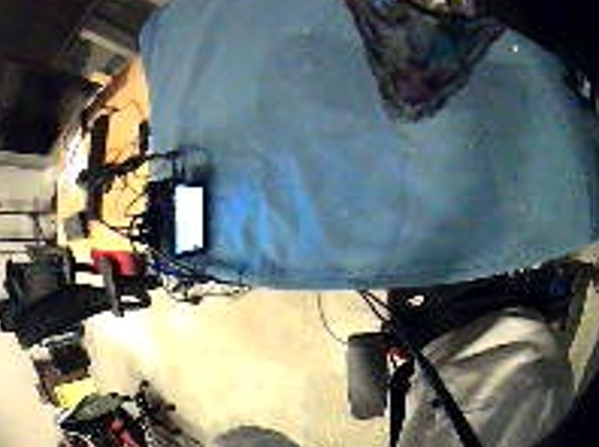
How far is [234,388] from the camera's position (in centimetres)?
143.9

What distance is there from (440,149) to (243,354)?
5.063 ft

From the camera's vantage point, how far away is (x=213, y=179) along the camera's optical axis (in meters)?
0.418

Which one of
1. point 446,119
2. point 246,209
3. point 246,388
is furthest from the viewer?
point 246,388

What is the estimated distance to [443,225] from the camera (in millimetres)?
309

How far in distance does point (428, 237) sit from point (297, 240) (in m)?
0.192

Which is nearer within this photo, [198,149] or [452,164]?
[452,164]

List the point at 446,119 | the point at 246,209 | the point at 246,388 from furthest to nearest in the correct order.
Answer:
the point at 246,388 > the point at 246,209 > the point at 446,119

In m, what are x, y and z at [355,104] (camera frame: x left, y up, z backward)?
(-0.089, 0.175, -0.326)

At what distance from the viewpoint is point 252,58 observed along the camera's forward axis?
14.40 inches

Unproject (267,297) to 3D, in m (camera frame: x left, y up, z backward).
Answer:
(0.167, -0.419, -1.294)

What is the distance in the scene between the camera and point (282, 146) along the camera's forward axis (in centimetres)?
36.9

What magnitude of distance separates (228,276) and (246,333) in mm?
1130

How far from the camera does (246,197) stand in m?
0.398

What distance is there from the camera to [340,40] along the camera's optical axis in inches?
12.47

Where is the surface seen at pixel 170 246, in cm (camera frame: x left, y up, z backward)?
(21.4, -4.2, -36.1)

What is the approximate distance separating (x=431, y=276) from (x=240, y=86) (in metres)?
0.445

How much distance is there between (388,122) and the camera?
0.315m

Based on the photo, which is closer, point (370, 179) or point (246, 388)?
point (370, 179)

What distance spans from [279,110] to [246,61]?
0.130 meters

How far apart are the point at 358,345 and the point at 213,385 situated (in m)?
1.616

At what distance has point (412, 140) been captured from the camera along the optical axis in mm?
309
